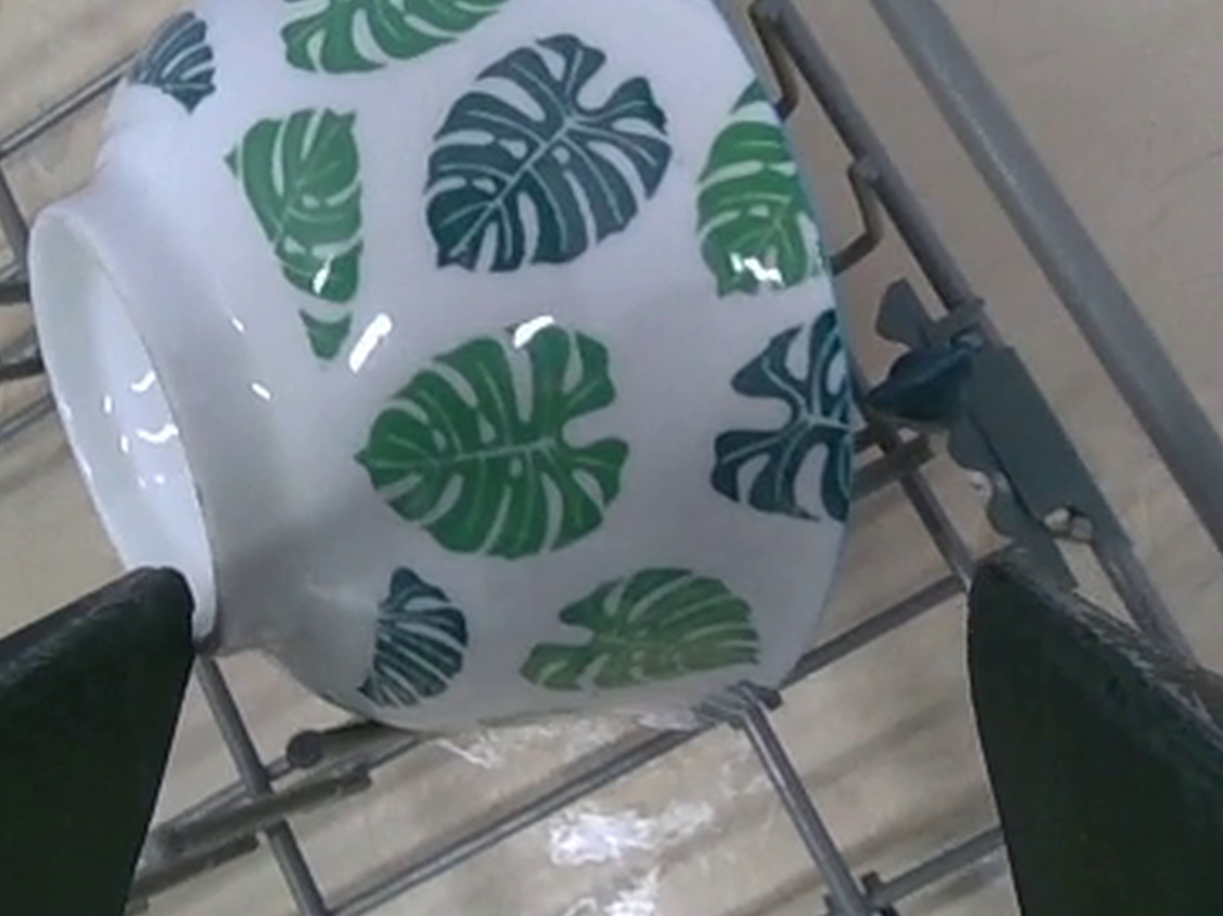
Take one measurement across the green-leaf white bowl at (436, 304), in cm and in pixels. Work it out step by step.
Physical span: about 8.3 cm
Opposite edges: (58, 396), (810, 208)
Span in pixels = sqrt((810 - 58)^2 + (396 - 208)^2) = 775 px
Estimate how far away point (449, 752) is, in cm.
27.1
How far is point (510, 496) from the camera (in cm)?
12.6
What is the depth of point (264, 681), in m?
0.283
